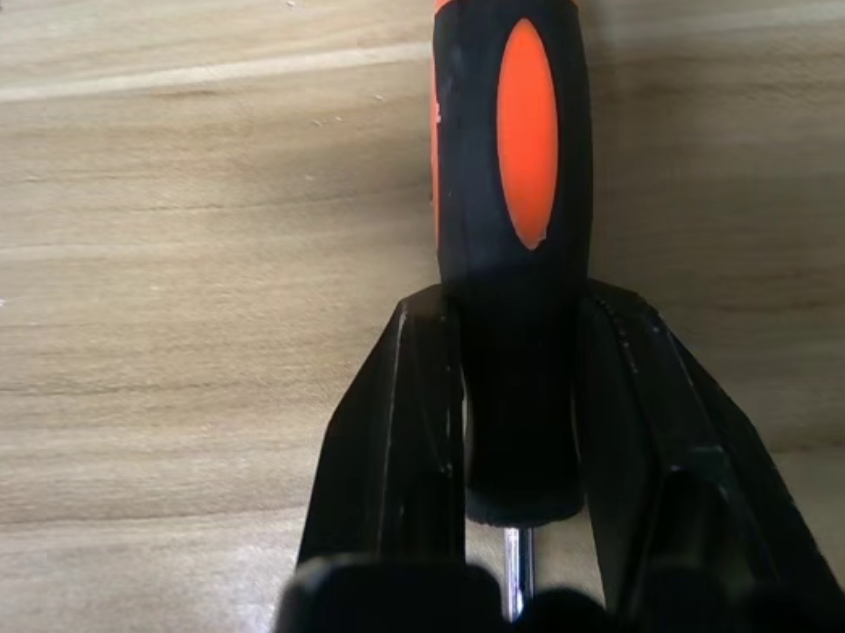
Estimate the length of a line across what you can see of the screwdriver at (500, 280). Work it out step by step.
True size ≈ 2.0 cm
Opposite edges: (441, 280), (584, 280)
Size in the image = 584 − 441 = 143 px
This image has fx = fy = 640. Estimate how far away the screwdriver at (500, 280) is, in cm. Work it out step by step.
Depth = focal length × true size / size in the image = 640 × 2.0 / 143 = 9.0 cm
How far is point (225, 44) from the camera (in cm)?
12.2
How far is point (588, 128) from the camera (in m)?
0.094
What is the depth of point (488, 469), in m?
0.091
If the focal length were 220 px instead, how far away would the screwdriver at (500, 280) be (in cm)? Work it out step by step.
Depth = focal length × true size / size in the image = 220 × 2.0 / 143 = 3.1 cm
